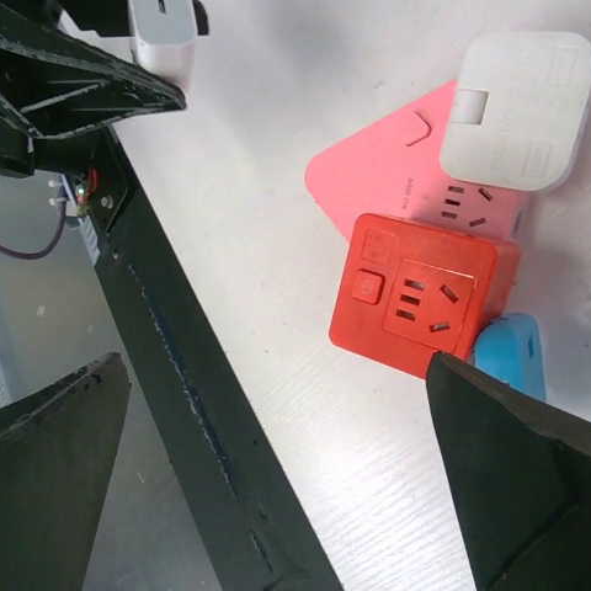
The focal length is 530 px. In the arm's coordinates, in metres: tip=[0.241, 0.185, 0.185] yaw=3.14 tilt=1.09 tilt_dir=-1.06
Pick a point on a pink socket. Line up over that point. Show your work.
Pink socket: at (376, 175)
Spot straight below the gripper: (512, 334)
Offset right in the picture ≈ -0.053 m
Offset up in the picture ≈ 0.084 m
Picture right, in the arm's axes = (cos(yaw), sin(yaw)) = (cos(3.14), sin(3.14)) = (-1.000, 0.002)
Picture up, in the arm's axes = (-sin(yaw), cos(yaw)) = (-0.002, -1.000)
Move = offset right * picture right + offset up * picture up = -0.053 * (-1.000, 0.002) + 0.084 * (-0.002, -1.000) = (0.053, -0.084) m
Target = tip + move = (0.241, 0.185) + (0.053, -0.084) = (0.294, 0.101) m
Distance to move = sqrt(0.053^2 + (-0.084)^2) = 0.099 m
Already lined up (within 0.02 m)? 0.099 >= 0.02, so no
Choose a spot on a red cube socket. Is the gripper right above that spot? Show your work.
Red cube socket: at (430, 276)
Spot straight below the gripper: (512, 334)
Offset right in the picture ≈ 0.002 m
Offset up in the picture ≈ 0.027 m
Picture right, in the arm's axes = (cos(yaw), sin(yaw)) = (cos(3.14), sin(3.14)) = (-1.000, 0.002)
Picture up, in the arm's axes = (-sin(yaw), cos(yaw)) = (-0.002, -1.000)
Move = offset right * picture right + offset up * picture up = 0.002 * (-1.000, 0.002) + 0.027 * (-0.002, -1.000) = (-0.002, -0.027) m
Target = tip + move = (0.241, 0.185) + (-0.002, -0.027) = (0.239, 0.158) m
Distance to move = sqrt((-0.002)^2 + (-0.027)^2) = 0.027 m
Lined up (within 0.02 m)? 0.027 >= 0.02, so no
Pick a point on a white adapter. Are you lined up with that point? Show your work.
White adapter: at (527, 76)
Spot straight below the gripper: (512, 334)
Offset right in the picture ≈ 0.025 m
Offset up in the picture ≈ 0.112 m
Picture right, in the arm's axes = (cos(yaw), sin(yaw)) = (cos(3.14), sin(3.14)) = (-1.000, 0.002)
Picture up, in the arm's axes = (-sin(yaw), cos(yaw)) = (-0.002, -1.000)
Move = offset right * picture right + offset up * picture up = 0.025 * (-1.000, 0.002) + 0.112 * (-0.002, -1.000) = (-0.025, -0.112) m
Target = tip + move = (0.241, 0.185) + (-0.025, -0.112) = (0.216, 0.073) m
Distance to move = sqrt((-0.025)^2 + (-0.112)^2) = 0.115 m
Lined up (within 0.02 m)? 0.115 >= 0.02, so no
